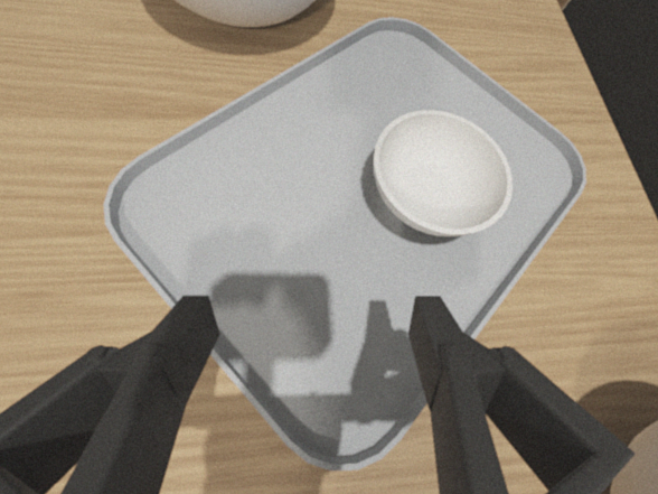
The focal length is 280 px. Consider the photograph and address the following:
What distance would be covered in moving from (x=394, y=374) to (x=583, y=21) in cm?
79.9

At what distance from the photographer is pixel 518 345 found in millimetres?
165

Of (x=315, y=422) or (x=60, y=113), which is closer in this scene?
(x=315, y=422)

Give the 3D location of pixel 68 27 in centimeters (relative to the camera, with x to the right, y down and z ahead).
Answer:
(-18.8, -15.9, 21.2)

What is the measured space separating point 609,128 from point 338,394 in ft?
1.006

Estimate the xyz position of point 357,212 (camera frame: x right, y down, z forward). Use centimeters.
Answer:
(1.9, -2.2, 18.1)

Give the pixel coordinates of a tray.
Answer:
(328, 235)

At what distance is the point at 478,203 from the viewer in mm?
177

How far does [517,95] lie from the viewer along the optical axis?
9.21 inches

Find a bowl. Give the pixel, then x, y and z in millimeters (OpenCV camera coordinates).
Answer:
[441,174], at (78, -50, 192)

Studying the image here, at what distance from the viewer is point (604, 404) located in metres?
0.158

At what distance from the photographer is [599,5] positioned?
50.9cm

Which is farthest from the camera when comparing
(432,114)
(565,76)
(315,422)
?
(565,76)

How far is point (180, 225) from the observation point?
168 millimetres

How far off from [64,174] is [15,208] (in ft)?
0.098

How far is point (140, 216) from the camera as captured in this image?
0.550 ft

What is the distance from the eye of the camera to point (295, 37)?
231 mm

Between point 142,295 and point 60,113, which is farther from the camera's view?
point 60,113

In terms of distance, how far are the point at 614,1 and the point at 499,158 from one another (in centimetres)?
64.0
